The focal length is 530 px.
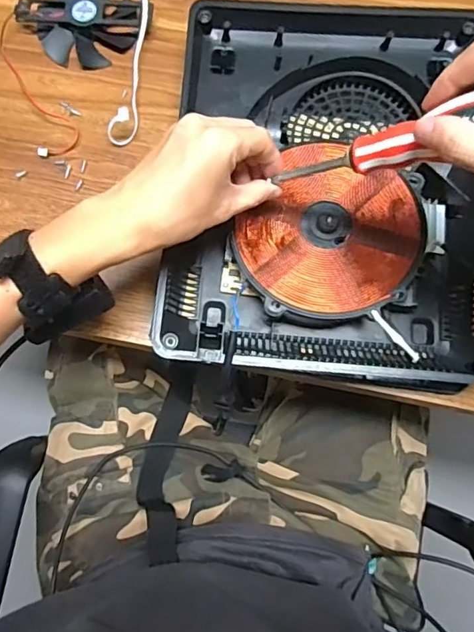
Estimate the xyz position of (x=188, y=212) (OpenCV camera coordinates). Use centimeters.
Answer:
(-3.4, -7.1, 36.0)

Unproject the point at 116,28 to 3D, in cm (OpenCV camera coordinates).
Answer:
(-12.6, -30.0, 54.0)

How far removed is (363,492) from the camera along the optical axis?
1.960 ft

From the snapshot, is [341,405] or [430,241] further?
[341,405]

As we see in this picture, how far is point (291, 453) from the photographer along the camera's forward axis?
2.106ft

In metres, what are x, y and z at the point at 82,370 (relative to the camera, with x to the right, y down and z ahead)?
(-0.182, 0.064, 0.610)

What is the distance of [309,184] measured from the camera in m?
0.462

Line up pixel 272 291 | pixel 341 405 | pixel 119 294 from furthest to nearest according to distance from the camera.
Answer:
pixel 341 405 > pixel 119 294 > pixel 272 291

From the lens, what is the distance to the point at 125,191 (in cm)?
35.6

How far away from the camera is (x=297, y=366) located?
0.419 meters

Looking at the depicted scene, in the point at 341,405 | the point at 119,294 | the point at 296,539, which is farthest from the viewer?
the point at 341,405

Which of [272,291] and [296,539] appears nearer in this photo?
[272,291]

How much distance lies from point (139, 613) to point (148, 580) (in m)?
0.071

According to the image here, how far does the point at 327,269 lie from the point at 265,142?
0.121 meters

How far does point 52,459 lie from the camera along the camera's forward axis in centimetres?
60.7

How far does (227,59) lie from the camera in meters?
0.504

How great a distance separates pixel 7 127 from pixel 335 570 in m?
0.564

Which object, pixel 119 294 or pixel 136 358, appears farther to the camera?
pixel 136 358

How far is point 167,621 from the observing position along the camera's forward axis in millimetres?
374

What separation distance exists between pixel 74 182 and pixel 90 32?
0.545 ft

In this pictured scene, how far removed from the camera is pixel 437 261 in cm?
48.5

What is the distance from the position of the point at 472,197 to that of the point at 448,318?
4.10 inches
